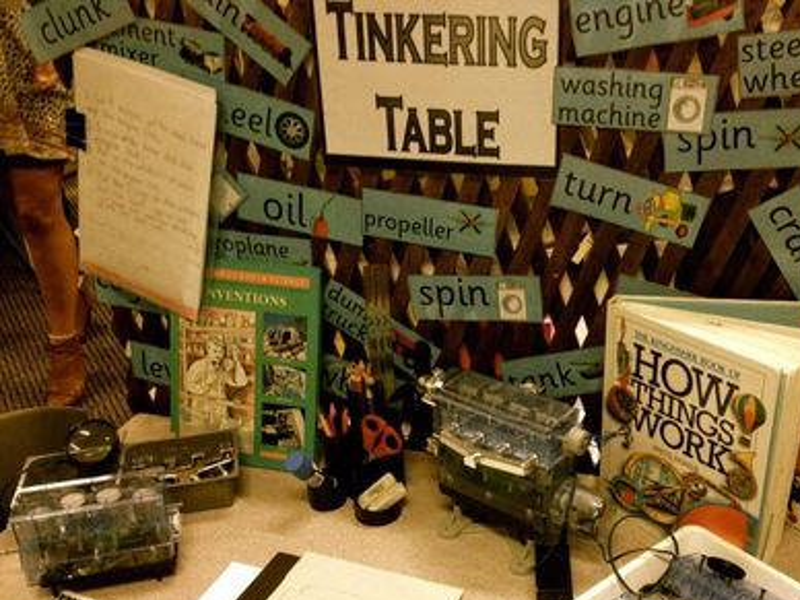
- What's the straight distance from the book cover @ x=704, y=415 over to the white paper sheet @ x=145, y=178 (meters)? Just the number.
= 0.66
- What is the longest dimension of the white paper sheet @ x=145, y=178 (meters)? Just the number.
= 0.27
